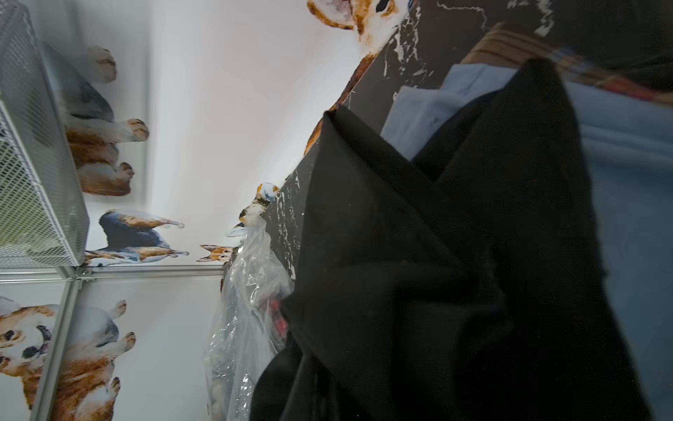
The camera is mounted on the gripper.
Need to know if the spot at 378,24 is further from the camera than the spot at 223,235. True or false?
False

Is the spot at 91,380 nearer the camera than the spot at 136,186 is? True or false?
False

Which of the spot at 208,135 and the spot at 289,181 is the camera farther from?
The spot at 289,181

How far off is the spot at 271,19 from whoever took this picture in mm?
284 millimeters

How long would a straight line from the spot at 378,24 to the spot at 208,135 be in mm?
311 millimeters

